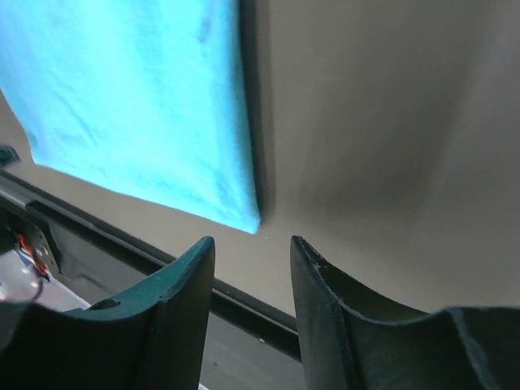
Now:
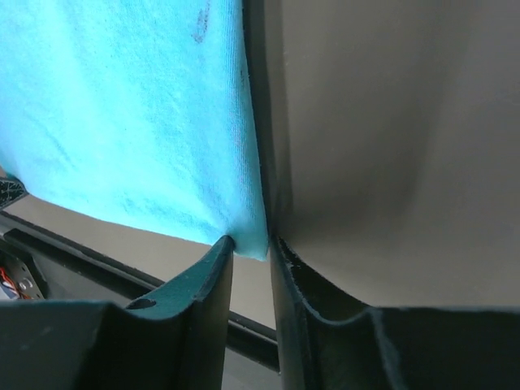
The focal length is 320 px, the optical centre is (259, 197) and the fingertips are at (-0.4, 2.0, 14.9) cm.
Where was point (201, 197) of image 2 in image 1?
[202, 172]
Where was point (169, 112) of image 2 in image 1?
[176, 99]
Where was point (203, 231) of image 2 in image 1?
[200, 204]
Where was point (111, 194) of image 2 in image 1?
[126, 169]
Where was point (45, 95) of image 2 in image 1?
[75, 79]
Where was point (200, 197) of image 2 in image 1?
[202, 172]
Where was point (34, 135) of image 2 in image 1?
[62, 113]
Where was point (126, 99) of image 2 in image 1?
[141, 87]
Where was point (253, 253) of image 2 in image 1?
[246, 226]
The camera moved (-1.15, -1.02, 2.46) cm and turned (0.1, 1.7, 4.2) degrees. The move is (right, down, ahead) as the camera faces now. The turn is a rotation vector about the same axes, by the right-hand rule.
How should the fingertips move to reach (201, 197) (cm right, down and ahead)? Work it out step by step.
Match in image 1: (202, 172)
Lens distortion: small
Without the rotation = (202, 172) rotated by (-0.1, -1.7, -4.2) degrees = (190, 177)
Shift in y = 177 - 197 = -20 px
Pixels from centre = 177 - 197 = -20 px
Depth = (focal length × move down - pixels from centre × move ahead) / shift = (320 × (-1.02) - (-20) × 2.46) / (-20) = (-326.4 - (-49.2)) / (-20) = -277.2 / (-20) = 13.9 cm
Right of the camera = (x - centre x) × depth / focal length = (201 - 259) × 13.9 / 320 = -2.5 cm
Down from the camera = (y - centre y) × depth / focal length = (197 - 197) × 13.9 / 320 = 0.0 cm
From the fingertips = (right, down, depth) - fingertips = (-2.5, 0.0, 13.9) - (-0.4, 2.0, 14.9) = (-2.1, -2.0, -1.0) cm
Between the fingers? no
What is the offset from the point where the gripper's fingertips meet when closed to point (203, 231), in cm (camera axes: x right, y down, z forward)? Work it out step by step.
Match in image 1: (200, 204)
Lens distortion: small
Without the rotation = (200, 204) rotated by (-0.1, -1.7, -4.2) degrees = (191, 209)
Shift in y = 209 - 231 = -22 px
Pixels from centre = 209 - 197 = 12 px
Depth = (focal length × move down - pixels from centre × move ahead) / shift = (320 × (-1.02) - 12 × 2.46) / (-22) = (-326.4 - 29.52) / (-22) = -355.92 / (-22) = 16.2 cm
Right of the camera = (x - centre x) × depth / focal length = (203 - 259) × 16.2 / 320 = -2.8 cm
Down from the camera = (y - centre y) × depth / focal length = (231 - 197) × 16.2 / 320 = 1.7 cm
From the fingertips = (right, down, depth) - fingertips = (-2.8, 1.7, 16.2) - (-0.4, 2.0, 14.9) = (-2.4, -0.3, 1.3) cm
Between the fingers? maybe
